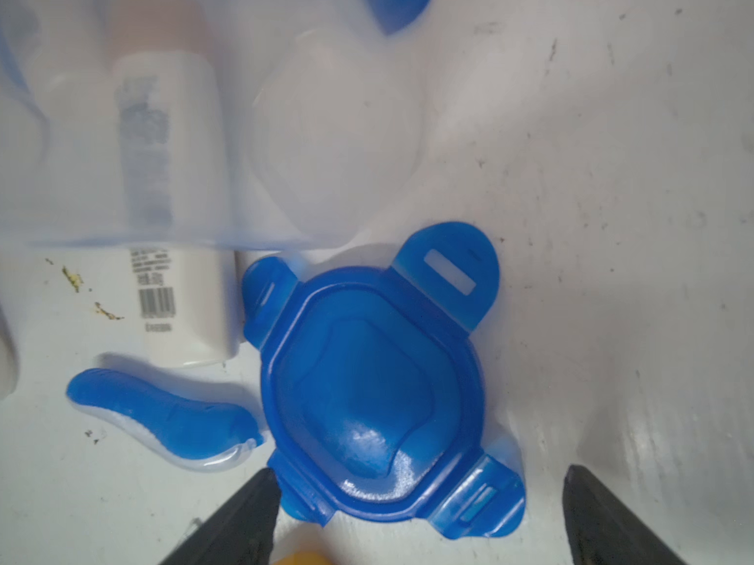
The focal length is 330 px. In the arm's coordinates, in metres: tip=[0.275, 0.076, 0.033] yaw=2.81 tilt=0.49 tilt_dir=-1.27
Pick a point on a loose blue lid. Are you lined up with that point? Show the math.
Loose blue lid: at (367, 388)
Going straight down, the gripper lands at: (420, 458)
Error right in the picture ≈ -0.018 m
Error up in the picture ≈ 0.020 m
Picture right, in the arm's axes = (cos(yaw), sin(yaw)) = (cos(2.81), sin(2.81)) = (-0.946, 0.326)
Picture up, in the arm's axes = (-sin(yaw), cos(yaw)) = (-0.326, -0.946)
Move = error right · picture right + error up · picture up = -0.018 · (-0.946, 0.326) + 0.020 · (-0.326, -0.946) = (0.011, -0.025) m
Goal = tip + move = (0.275, 0.076) + (0.011, -0.025) = (0.286, 0.051) m
Distance to move = √(0.011² + (-0.025)²) = 0.027 m
Lined up (within 0.02 m)? 0.027 ≥ 0.02, so no
